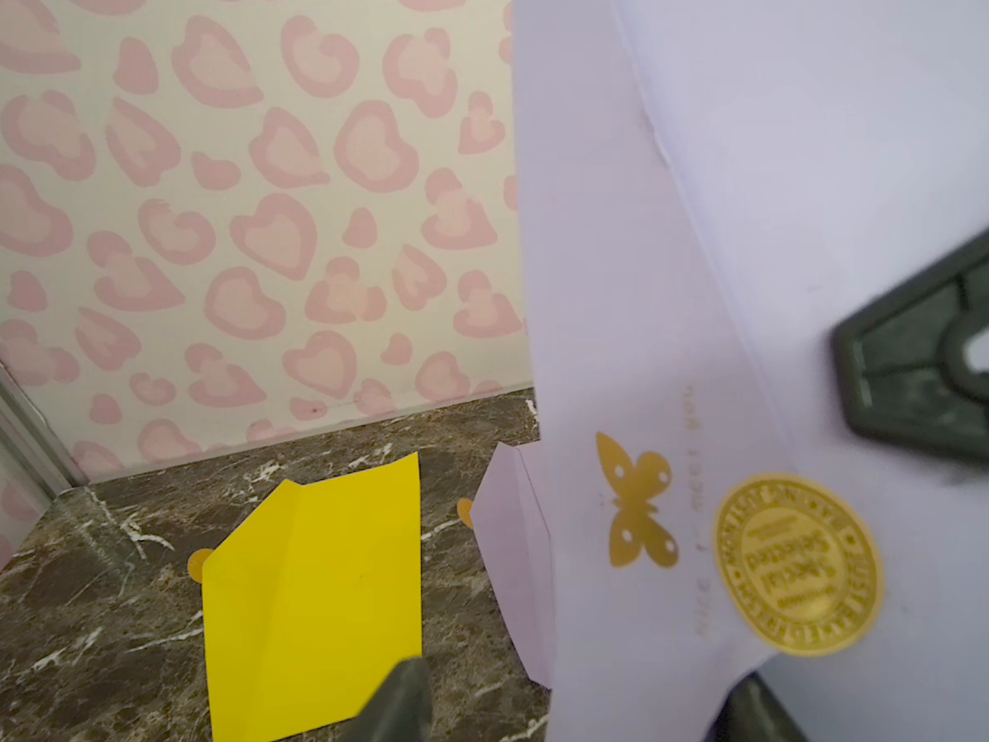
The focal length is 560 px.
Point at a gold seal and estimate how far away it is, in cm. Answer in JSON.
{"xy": [795, 565], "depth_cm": 8.0}
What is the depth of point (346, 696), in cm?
35.8
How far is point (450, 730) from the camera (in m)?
0.34
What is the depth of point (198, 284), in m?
0.52
